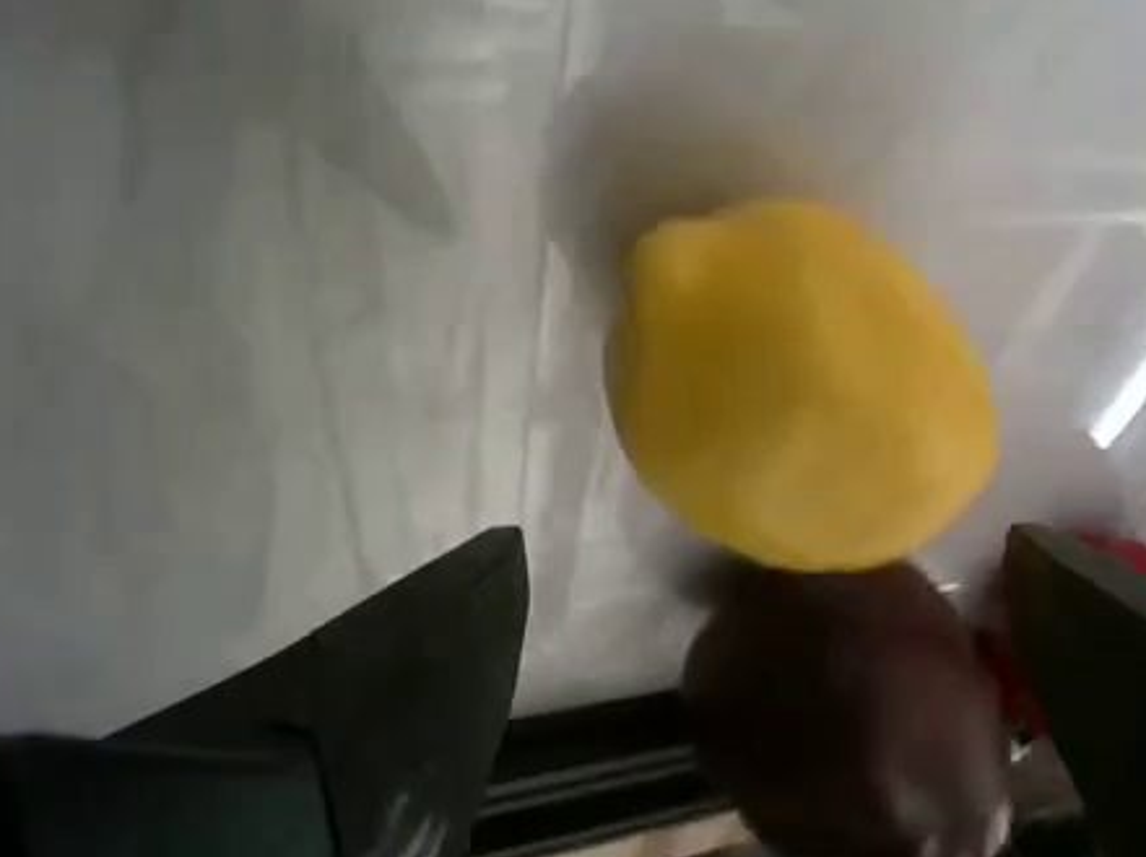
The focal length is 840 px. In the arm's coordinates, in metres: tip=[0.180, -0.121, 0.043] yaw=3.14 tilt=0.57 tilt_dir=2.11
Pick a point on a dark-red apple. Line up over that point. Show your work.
Dark-red apple: at (848, 707)
Where the gripper would land: (754, 528)
Error right in the image: about 0.025 m
Error up in the image: about -0.076 m
Image right, in the arm's axes = (cos(yaw), sin(yaw)) = (cos(3.14), sin(3.14)) = (-1.000, 0.002)
Image up, in the arm's axes = (-sin(yaw), cos(yaw)) = (-0.002, -1.000)
Move = error right * image right + error up * image up = 0.025 * (-1.000, 0.002) + (-0.076) * (-0.002, -1.000) = (-0.025, 0.076) m
New position = tip + move = (0.180, -0.121) + (-0.025, 0.076) = (0.155, -0.045) m
Length of the move = sqrt((-0.025)^2 + 0.076^2) = 0.080 m
Already lined up (within 0.02 m)? 0.080 >= 0.02, so no
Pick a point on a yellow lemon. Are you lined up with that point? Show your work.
Yellow lemon: at (804, 380)
Where the gripper would land: (754, 528)
Error right in the image: about 0.008 m
Error up in the image: about 0.020 m
Image right, in the arm's axes = (cos(yaw), sin(yaw)) = (cos(3.14), sin(3.14)) = (-1.000, 0.002)
Image up, in the arm's axes = (-sin(yaw), cos(yaw)) = (-0.002, -1.000)
Move = error right * image right + error up * image up = 0.008 * (-1.000, 0.002) + 0.020 * (-0.002, -1.000) = (-0.008, -0.020) m
New position = tip + move = (0.180, -0.121) + (-0.008, -0.020) = (0.172, -0.141) m
Length of the move = sqrt((-0.008)^2 + (-0.020)^2) = 0.022 m
Lined up (within 0.02 m)? 0.022 >= 0.02, so no
